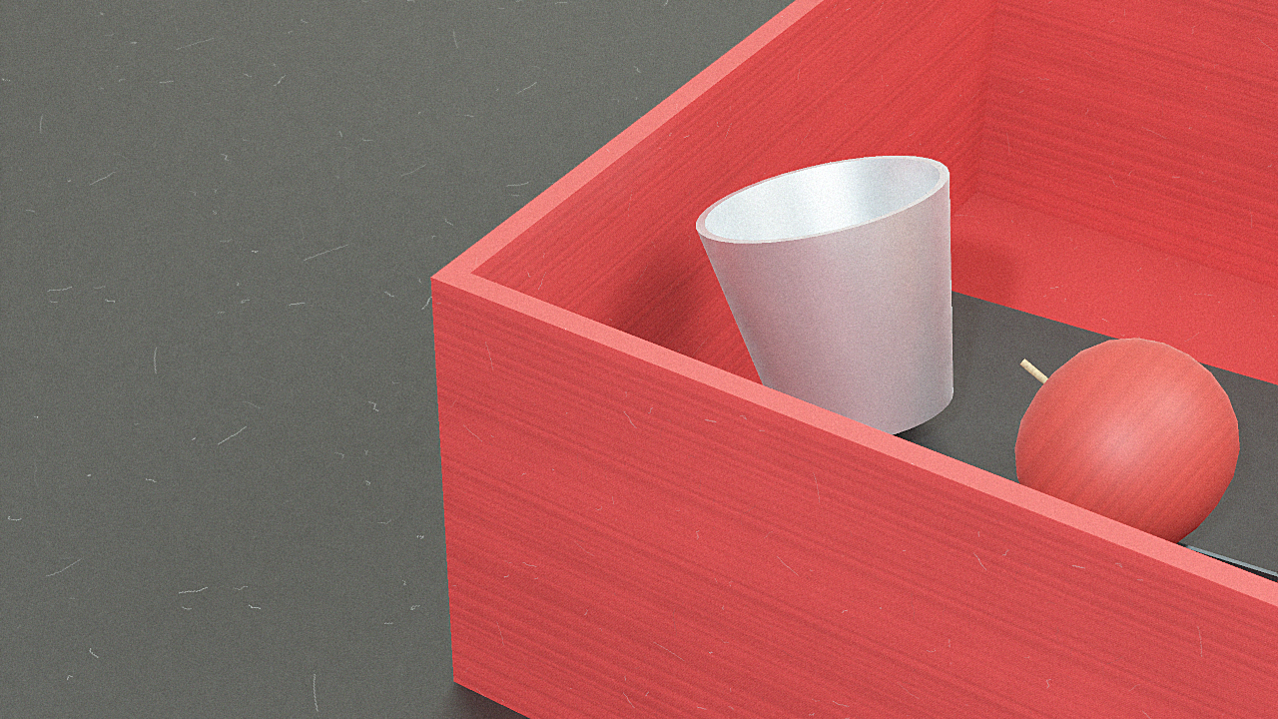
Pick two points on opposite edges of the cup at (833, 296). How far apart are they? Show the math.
Real size: about 7.4 cm
Edges: (726, 298), (951, 294)
Apparent size = sqrt((951 - 726)^2 + (298 - 294)^2) = 225 px
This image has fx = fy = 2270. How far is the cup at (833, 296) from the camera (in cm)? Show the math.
Distance = focal length * real size / apparent size = 2270 * 7.4 / 225 = 74.7 cm
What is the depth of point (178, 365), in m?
0.944
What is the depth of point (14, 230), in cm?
102.8
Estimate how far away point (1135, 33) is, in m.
0.967
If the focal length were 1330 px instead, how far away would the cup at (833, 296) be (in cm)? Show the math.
Distance = focal length * real size / apparent size = 1330 * 7.4 / 225 = 43.7 cm
